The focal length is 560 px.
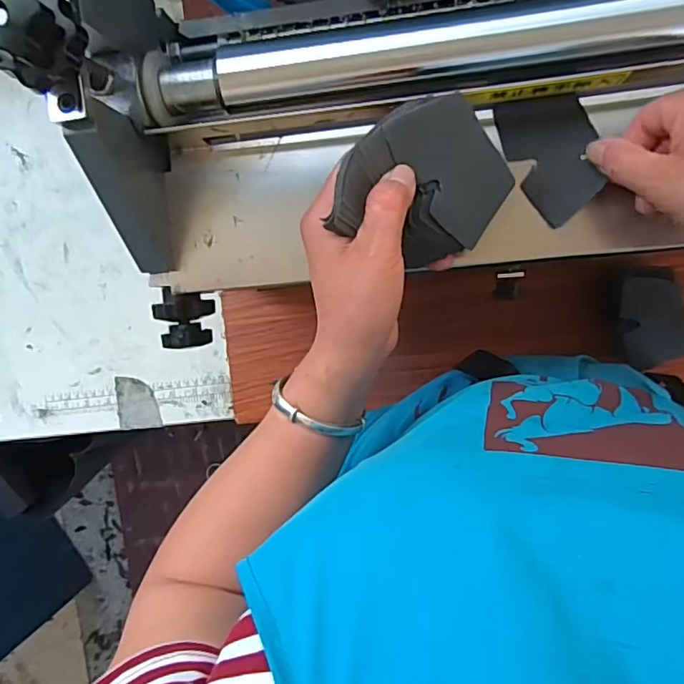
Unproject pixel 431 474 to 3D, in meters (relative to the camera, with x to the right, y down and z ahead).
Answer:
(0.037, 0.054, 0.229)

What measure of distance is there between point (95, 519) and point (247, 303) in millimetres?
1122

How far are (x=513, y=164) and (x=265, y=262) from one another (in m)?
0.179

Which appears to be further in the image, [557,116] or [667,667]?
[557,116]

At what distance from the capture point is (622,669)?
157 millimetres

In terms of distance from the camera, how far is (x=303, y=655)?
0.177 m

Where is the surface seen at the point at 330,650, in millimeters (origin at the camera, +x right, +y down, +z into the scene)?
(-4, 99, 178)

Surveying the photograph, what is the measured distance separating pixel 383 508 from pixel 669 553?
0.098 meters

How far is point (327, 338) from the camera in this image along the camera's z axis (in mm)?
314

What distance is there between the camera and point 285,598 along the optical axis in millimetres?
196

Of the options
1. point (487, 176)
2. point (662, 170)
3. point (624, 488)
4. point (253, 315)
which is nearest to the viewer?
point (624, 488)

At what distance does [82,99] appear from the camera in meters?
0.299

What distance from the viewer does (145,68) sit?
34.3cm

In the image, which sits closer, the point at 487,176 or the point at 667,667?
the point at 667,667

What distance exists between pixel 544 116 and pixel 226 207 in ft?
0.725

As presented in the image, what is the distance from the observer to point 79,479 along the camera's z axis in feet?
2.221

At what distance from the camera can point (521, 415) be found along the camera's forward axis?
281 millimetres

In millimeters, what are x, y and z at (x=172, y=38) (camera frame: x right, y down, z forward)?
(-130, -233, 426)

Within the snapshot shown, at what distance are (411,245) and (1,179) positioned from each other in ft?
1.686

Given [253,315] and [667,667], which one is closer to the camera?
[667,667]

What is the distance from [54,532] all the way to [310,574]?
4.935 feet

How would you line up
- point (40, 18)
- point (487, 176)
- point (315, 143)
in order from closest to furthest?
1. point (40, 18)
2. point (487, 176)
3. point (315, 143)

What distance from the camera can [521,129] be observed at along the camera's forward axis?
365 mm
